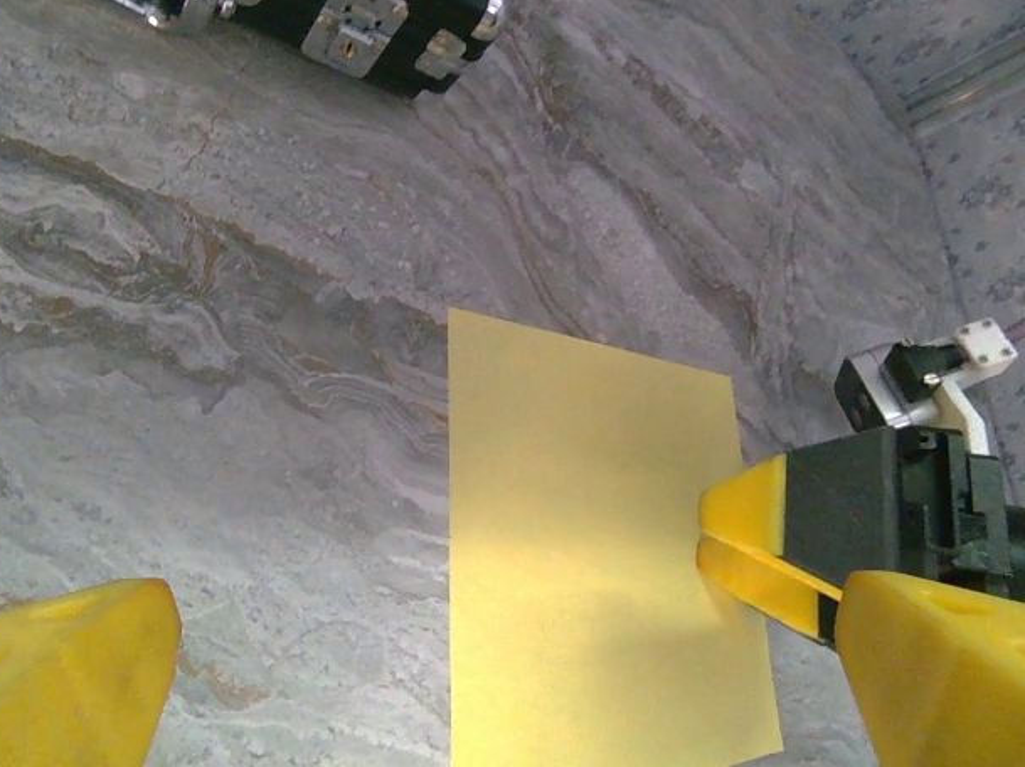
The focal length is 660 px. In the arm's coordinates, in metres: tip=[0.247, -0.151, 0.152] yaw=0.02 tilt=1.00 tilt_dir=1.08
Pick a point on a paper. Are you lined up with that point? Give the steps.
Paper: pixel (600, 656)
Going straight down, the gripper lands at: (224, 618)
Gap right in the image ~ 0.157 m
Gap up in the image ~ -0.013 m
Image right, in the arm's axes = (cos(yaw), sin(yaw)) = (cos(0.02), sin(0.02)) = (1.000, 0.020)
Image up, in the arm's axes = (-sin(yaw), cos(yaw)) = (-0.020, 1.000)
Move = gap right * image right + gap up * image up = 0.157 * (1.000, 0.020) + (-0.013) * (-0.020, 1.000) = (0.157, -0.010) m
Goal = tip + move = (0.247, -0.151) + (0.157, -0.010) = (0.404, -0.161) m
Distance to move = sqrt(0.157**2 + (-0.010)**2) = 0.157 m
Lined up (within 0.02 m)? 0.157 >= 0.02, so no
